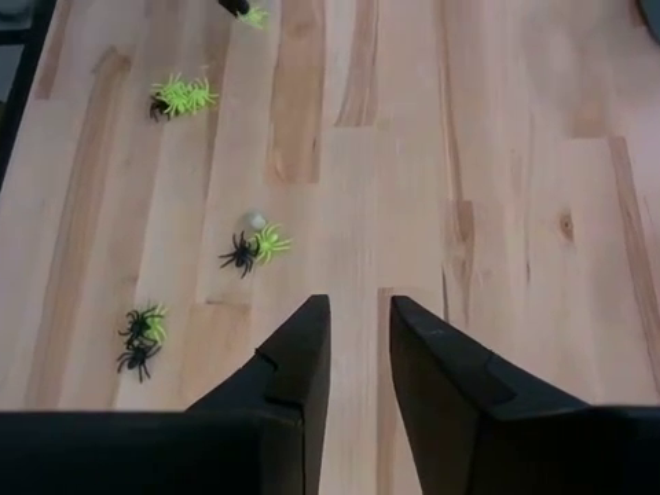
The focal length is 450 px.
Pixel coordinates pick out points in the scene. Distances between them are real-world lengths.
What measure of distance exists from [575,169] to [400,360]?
0.920ft

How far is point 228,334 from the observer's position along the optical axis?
1.011 ft

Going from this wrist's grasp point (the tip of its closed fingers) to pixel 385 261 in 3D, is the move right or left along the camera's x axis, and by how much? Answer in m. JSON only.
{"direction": "right", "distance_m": 0.029}

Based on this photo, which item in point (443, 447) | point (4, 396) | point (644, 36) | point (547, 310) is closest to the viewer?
point (443, 447)

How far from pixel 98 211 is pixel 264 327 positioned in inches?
6.67

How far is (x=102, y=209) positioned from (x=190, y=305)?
0.114 meters

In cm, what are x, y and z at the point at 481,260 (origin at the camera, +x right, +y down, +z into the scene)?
(10.2, 0.9, 30.2)

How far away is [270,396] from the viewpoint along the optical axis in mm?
61

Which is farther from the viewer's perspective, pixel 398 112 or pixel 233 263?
pixel 398 112

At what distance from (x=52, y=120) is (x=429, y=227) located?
33.7cm

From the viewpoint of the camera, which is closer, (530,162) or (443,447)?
(443,447)

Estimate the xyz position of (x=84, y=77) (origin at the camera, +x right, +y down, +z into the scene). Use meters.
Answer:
(-0.223, -0.154, 0.399)

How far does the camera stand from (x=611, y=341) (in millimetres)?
276

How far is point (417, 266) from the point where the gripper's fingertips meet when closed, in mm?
203

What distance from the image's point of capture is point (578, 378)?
27.2 centimetres

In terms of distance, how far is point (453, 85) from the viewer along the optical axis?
0.347 meters

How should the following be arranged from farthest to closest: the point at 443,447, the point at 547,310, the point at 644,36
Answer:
the point at 644,36
the point at 547,310
the point at 443,447

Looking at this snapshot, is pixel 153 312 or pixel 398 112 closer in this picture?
pixel 153 312

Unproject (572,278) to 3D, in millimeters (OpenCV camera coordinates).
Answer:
(158, 20, 291)

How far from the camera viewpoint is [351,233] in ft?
1.050

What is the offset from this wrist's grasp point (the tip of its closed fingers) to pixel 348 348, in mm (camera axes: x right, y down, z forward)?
(3, 49, 186)

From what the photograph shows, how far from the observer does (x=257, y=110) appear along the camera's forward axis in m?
0.363

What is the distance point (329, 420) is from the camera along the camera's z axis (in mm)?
283

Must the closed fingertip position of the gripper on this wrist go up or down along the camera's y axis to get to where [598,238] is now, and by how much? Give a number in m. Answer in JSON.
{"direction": "up", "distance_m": 0.024}

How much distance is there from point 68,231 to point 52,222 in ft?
0.058

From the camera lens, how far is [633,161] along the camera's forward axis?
1.015ft

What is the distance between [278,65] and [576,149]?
242 mm
